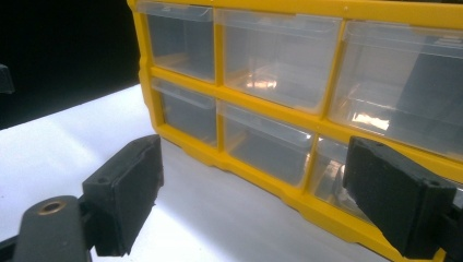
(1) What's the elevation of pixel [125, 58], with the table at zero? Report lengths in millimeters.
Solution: 61 mm
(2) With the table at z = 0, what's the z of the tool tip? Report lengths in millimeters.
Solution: 160 mm
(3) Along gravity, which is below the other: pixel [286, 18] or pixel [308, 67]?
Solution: pixel [308, 67]
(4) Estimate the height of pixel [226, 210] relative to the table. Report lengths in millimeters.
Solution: 0 mm
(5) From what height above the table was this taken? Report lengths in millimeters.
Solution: 228 mm
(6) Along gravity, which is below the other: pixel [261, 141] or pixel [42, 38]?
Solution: pixel [261, 141]
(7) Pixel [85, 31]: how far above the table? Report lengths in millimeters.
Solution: 129 mm
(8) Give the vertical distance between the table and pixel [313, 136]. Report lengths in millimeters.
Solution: 102 mm
